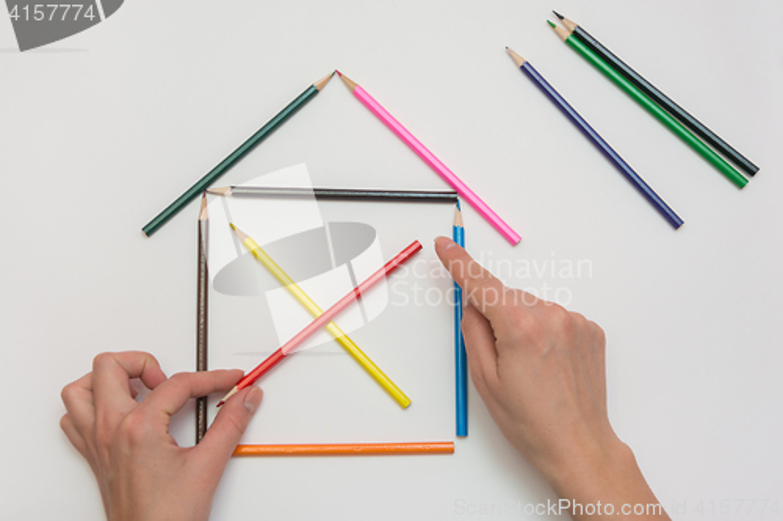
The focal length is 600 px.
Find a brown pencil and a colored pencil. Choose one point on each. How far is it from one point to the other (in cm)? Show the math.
Brown pencil: pixel (202, 315), depth: about 41.0 cm
Colored pencil: pixel (334, 193), depth: about 42.5 cm
Gap in the image plane: about 12.3 cm
Depth gap = 42.5 - 41.0 = 1.5 cm
Straight-line distance = sqrt(gap in the image plane^2 + depth gap^2) = sqrt(12.3^2 + 1.5^2) = 12.4 cm
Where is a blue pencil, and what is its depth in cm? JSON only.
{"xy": [461, 341], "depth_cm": 40.9}
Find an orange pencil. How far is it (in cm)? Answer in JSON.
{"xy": [346, 449], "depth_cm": 40.1}
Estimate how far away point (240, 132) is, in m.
0.44
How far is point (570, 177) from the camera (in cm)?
43.6
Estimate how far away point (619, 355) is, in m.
0.42
